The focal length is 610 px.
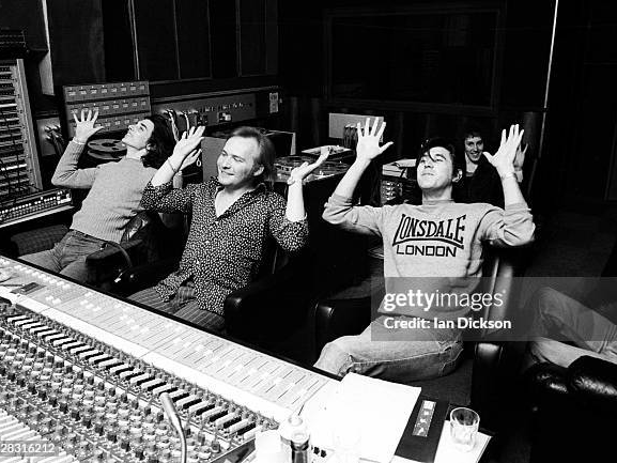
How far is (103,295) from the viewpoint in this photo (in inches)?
81.3

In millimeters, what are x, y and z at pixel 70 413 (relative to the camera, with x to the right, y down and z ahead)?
(-531, 405, 1361)

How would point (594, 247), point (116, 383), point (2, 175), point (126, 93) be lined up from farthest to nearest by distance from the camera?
point (594, 247) → point (126, 93) → point (2, 175) → point (116, 383)

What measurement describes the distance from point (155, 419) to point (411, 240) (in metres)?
1.42

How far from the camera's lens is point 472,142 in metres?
4.28

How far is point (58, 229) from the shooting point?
359 cm

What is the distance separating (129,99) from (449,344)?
309 cm

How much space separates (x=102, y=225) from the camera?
331cm

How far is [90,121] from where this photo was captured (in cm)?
361

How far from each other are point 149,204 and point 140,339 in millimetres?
1230

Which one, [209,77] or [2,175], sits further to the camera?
[209,77]

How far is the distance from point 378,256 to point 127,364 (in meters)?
3.00

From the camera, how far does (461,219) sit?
96.8 inches

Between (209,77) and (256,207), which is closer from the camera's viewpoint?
(256,207)

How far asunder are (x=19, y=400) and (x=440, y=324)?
4.98 ft

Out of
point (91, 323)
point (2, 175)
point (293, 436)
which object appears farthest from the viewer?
point (2, 175)

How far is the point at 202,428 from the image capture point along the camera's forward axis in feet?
4.37

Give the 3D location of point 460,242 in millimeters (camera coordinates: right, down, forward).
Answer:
(605, 43, 2426)

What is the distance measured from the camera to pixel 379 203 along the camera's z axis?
5032 mm

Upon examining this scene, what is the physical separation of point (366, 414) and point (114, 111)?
3.50m

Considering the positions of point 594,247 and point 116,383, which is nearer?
point 116,383

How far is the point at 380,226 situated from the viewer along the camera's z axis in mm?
2596

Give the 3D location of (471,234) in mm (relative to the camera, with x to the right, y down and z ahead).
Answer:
(647, 13, 2424)
